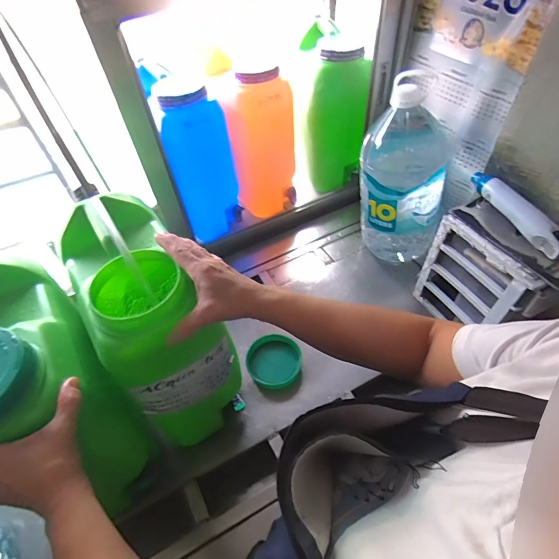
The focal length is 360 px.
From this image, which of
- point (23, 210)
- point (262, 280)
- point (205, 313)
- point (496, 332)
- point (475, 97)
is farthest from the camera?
point (23, 210)

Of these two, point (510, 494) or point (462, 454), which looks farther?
point (462, 454)

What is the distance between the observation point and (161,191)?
82.3cm

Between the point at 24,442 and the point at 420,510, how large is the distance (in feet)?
1.206

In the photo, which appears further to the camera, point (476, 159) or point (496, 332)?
point (476, 159)

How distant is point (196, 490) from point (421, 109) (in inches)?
34.71

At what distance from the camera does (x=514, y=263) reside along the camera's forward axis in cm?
64.0

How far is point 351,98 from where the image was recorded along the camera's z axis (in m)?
0.986

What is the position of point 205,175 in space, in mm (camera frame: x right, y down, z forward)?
(-186, -262, 913)

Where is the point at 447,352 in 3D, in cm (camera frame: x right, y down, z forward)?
(17.3, 7.5, 37.4)

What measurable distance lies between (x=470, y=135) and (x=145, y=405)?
0.847m

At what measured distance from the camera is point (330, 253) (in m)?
1.033

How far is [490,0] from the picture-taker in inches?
26.52

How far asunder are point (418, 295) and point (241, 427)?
0.518 meters

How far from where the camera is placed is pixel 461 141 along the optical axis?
2.724ft

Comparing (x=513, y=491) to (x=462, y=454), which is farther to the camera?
(x=462, y=454)

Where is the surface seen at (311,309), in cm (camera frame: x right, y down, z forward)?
(3.8, 3.5, 42.9)

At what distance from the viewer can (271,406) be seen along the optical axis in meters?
0.767

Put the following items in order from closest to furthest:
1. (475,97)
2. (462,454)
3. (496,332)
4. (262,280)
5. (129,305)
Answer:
(462,454), (496,332), (129,305), (475,97), (262,280)

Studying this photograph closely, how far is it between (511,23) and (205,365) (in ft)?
2.628

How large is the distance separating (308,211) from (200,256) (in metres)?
0.690

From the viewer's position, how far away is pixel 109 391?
483 millimetres

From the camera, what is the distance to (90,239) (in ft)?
1.836
